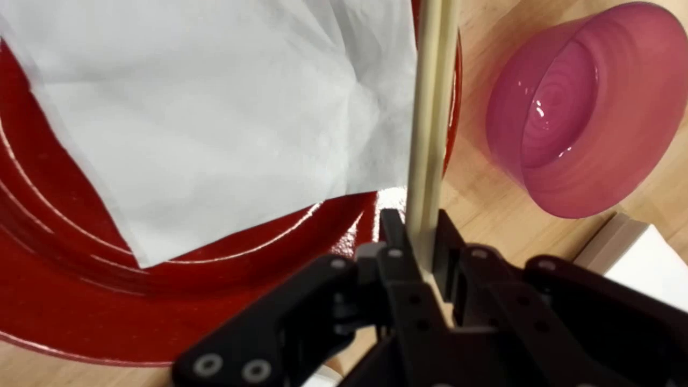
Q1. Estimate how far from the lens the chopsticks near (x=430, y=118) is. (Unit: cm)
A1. roughly 13.3 cm

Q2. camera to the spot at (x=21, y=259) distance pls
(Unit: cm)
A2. roughly 17.4 cm

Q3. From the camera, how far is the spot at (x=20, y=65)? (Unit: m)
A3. roughly 0.156 m

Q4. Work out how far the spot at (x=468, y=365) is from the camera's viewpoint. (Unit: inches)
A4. roughly 3.1 in

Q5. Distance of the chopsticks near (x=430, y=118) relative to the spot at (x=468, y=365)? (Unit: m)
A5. roughly 0.081 m

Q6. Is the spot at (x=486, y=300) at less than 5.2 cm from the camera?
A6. no

